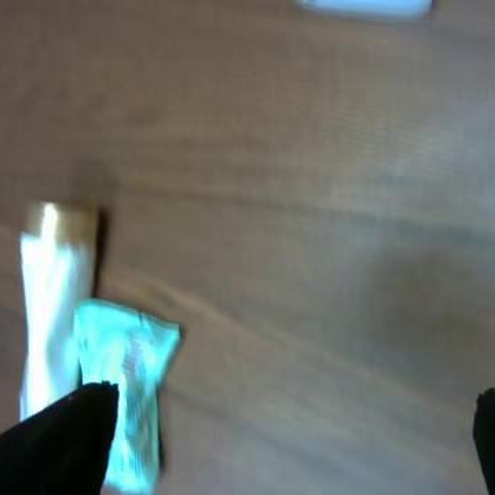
What's the left-right separation from the fingertips to the teal packet?
Options: 12.0 cm left | 12.0 cm right
Answer:
12.0 cm left
lateral delta fingertips to the gold cap
Options: 16.4 cm right | 16.4 cm left
Answer:
16.4 cm left
How far past the fingertips, in the pointing direction, is the gold cap?
Options: 21.4 cm | 36.8 cm
Answer:
21.4 cm
Report the distance the teal packet lies ahead of the fingertips along the gripper's heading.
Options: 6.7 cm | 18.5 cm | 11.1 cm
Answer:
18.5 cm
